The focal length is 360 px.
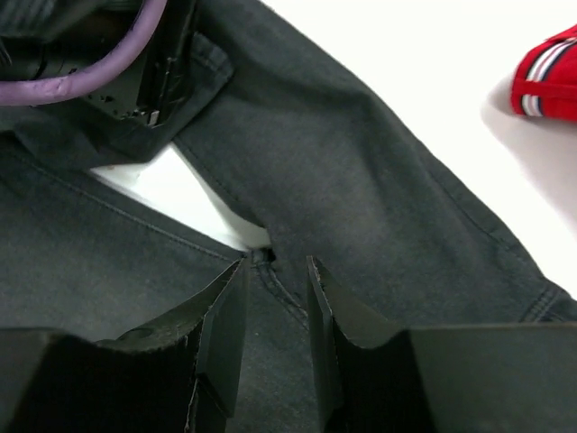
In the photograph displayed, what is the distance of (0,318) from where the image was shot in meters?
0.24

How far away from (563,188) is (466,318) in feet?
0.55

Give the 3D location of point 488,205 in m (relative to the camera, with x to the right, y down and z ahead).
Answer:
(0.176, -0.012, 0.314)

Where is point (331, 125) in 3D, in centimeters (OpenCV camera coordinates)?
(3.5, -7.9, 30.3)

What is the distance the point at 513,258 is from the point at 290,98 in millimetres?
225

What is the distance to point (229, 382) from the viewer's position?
102 millimetres

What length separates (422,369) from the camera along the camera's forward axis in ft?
0.10

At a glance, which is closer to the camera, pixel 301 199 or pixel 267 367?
pixel 267 367

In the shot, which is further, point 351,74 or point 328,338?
point 351,74

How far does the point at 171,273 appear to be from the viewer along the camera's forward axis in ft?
0.85

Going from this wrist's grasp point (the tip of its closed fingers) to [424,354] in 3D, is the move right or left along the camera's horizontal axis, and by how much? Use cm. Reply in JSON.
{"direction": "right", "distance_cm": 1.7}

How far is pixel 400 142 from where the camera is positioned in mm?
290

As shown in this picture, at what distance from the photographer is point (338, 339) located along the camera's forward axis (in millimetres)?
67

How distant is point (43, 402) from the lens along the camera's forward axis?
3.2 cm

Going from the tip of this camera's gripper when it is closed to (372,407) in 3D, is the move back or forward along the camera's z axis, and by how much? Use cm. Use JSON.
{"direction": "back", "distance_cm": 10.1}

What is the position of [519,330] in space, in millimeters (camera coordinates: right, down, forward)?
(22, 11, 33)

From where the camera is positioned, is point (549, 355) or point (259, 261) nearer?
point (549, 355)

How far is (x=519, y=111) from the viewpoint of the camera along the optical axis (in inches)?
13.02

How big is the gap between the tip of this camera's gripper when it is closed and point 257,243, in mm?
140

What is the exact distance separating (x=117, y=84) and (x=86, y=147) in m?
0.08

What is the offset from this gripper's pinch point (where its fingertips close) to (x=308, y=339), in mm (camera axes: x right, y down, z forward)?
(18, 66, 103)

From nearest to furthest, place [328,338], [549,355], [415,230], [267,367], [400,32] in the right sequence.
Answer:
[549,355]
[328,338]
[267,367]
[415,230]
[400,32]

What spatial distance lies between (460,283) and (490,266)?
0.03 meters

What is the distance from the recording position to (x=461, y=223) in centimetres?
28.8

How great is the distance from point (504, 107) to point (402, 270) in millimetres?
212

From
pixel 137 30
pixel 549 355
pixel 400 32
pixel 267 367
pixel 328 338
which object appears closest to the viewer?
pixel 549 355

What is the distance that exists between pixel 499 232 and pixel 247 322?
217 mm
